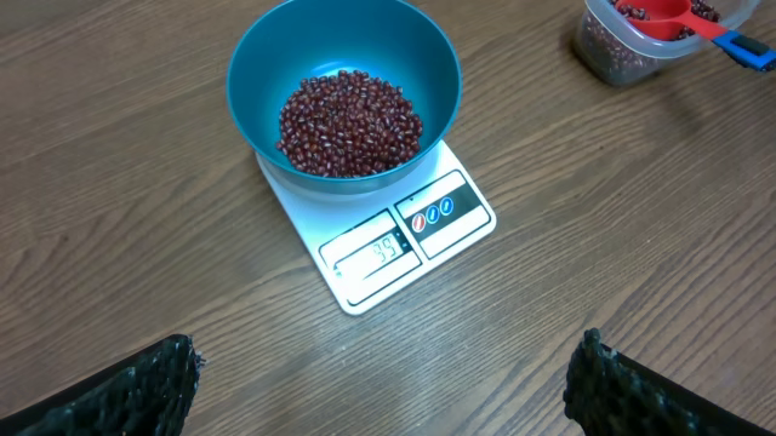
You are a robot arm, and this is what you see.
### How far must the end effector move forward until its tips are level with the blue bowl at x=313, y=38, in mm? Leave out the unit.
296

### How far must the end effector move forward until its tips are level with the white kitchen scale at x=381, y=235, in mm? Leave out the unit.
217

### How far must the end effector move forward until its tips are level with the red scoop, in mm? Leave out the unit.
334

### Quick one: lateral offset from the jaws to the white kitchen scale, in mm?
left 7

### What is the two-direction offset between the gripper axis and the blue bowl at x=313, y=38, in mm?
left 65, up 63

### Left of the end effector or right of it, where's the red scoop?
right

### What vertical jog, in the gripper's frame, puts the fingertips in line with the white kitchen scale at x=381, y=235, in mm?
down 85

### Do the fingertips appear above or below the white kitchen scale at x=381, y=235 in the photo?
below

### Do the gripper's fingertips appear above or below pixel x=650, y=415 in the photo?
above

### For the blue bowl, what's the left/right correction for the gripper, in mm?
left 65

